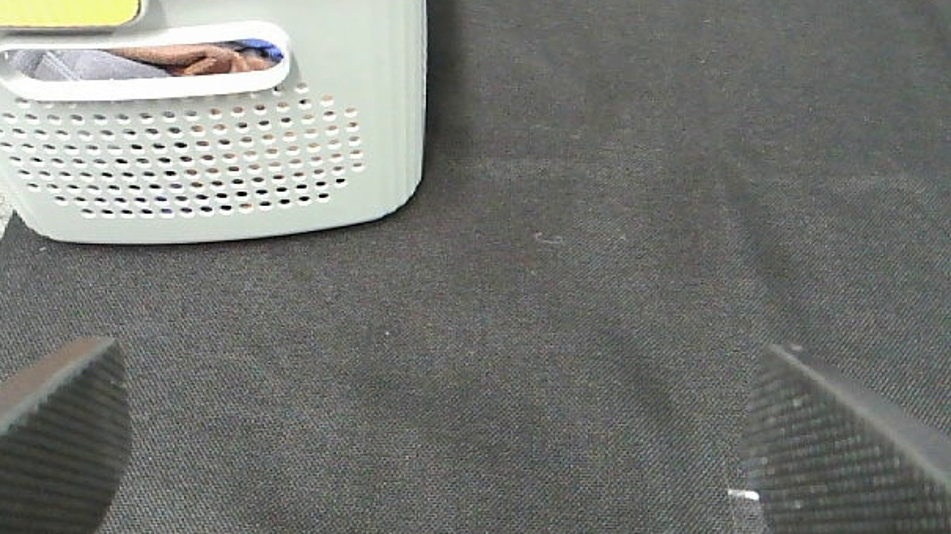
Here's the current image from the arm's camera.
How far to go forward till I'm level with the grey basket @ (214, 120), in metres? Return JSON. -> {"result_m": 0.254}
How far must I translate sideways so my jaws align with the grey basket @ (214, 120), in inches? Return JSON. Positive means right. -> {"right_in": -4.1}
